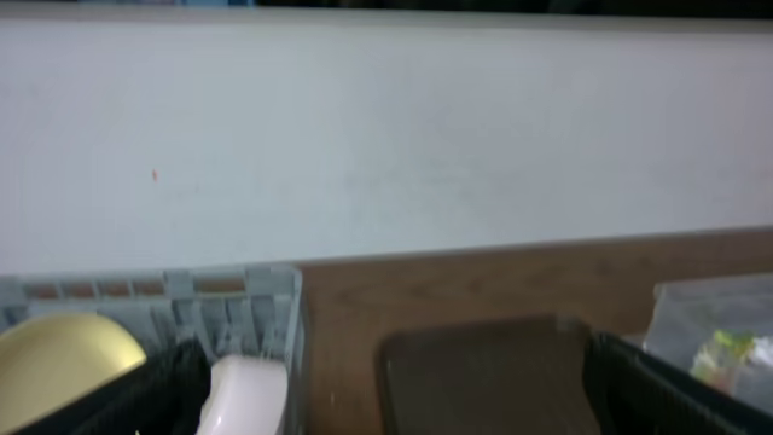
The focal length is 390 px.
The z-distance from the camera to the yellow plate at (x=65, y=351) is 0.32 metres.
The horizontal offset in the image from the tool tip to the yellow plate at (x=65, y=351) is 0.26 metres left.
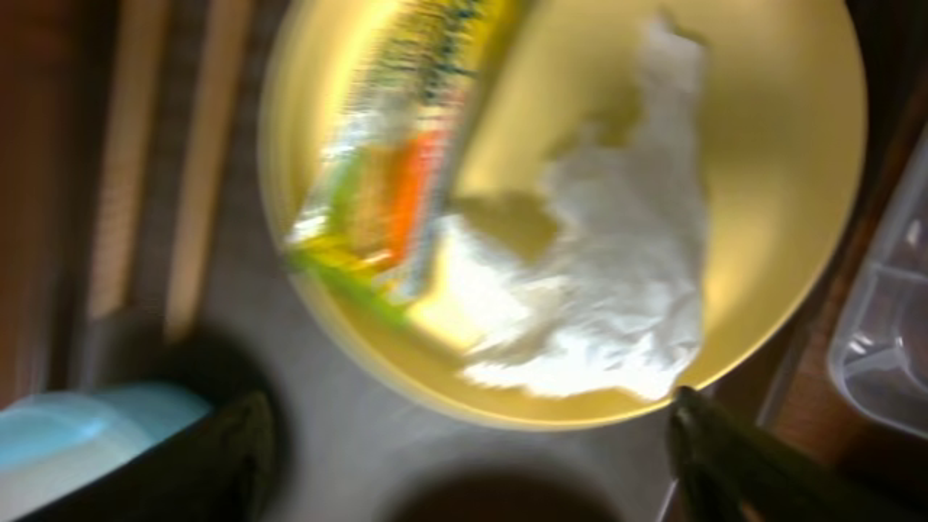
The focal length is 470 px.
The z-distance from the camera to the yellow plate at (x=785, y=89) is 0.14 metres.
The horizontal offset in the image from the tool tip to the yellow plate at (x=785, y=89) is 0.10 metres right.
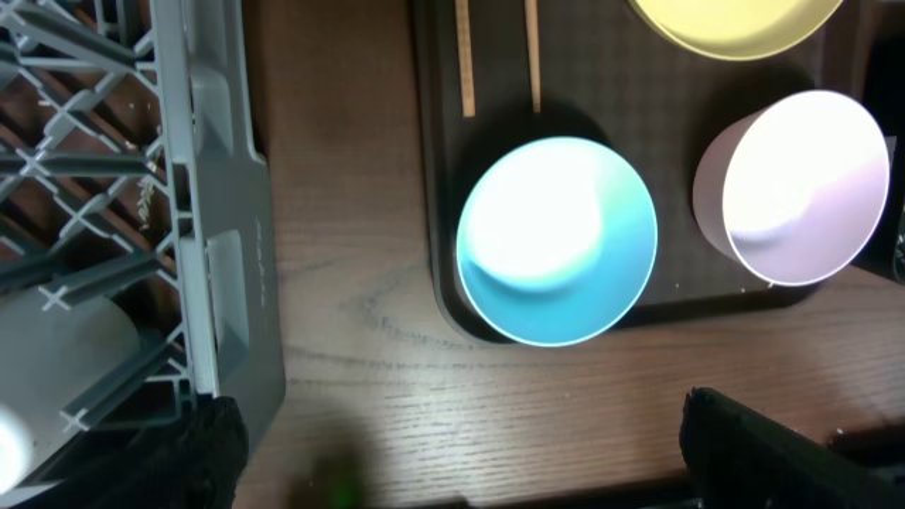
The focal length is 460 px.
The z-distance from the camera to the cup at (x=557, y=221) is 0.30 metres.
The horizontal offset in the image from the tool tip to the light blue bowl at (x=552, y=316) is 0.06 metres right.
